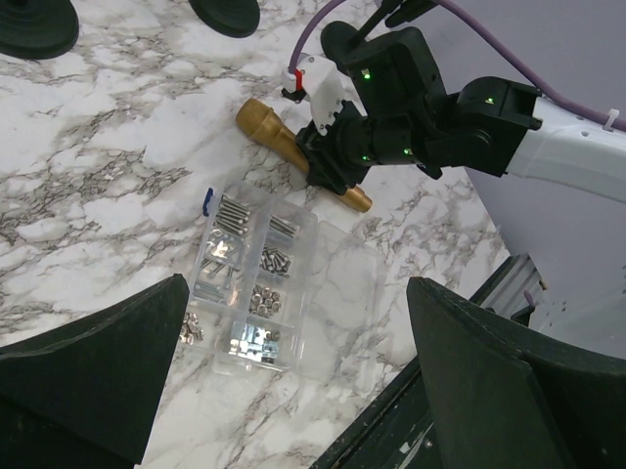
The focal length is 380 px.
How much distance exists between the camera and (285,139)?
51.4 cm

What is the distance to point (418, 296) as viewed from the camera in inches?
5.32

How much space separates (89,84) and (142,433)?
44.6 cm

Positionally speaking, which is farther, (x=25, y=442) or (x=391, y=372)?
(x=391, y=372)

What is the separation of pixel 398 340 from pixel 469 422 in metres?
0.50

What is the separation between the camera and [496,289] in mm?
746

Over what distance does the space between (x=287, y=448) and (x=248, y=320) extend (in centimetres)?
15.3

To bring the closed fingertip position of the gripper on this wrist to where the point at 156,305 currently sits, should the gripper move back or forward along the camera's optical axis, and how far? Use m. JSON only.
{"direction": "back", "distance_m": 0.029}

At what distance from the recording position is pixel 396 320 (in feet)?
1.91

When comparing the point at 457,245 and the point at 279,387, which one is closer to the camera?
the point at 279,387

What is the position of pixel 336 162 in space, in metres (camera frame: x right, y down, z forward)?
(0.025, -0.090, 0.451)

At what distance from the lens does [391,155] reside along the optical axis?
1.306 feet

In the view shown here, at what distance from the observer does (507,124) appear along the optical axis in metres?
0.32

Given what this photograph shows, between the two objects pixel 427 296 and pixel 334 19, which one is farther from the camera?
pixel 334 19

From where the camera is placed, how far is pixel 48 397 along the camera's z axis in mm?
71

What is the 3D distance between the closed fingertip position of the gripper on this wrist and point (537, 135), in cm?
27.5

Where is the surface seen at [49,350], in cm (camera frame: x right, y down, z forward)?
(-5.6, 2.3, 7.9)

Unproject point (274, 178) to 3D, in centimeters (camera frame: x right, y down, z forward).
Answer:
(-5.7, -8.5, 53.2)

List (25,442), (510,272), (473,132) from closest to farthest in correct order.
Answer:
1. (25,442)
2. (473,132)
3. (510,272)

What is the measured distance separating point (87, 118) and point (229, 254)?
216 mm

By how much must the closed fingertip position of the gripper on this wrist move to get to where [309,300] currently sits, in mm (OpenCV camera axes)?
(-2, 62, 359)

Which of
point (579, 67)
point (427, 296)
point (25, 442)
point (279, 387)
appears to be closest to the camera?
point (25, 442)

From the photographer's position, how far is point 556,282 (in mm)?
815

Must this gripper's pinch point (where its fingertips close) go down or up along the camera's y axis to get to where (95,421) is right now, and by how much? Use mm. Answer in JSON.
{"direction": "down", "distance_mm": 23}

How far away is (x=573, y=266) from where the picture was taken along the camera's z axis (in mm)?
779

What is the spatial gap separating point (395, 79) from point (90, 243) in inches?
13.30

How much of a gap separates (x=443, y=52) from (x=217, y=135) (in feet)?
1.77
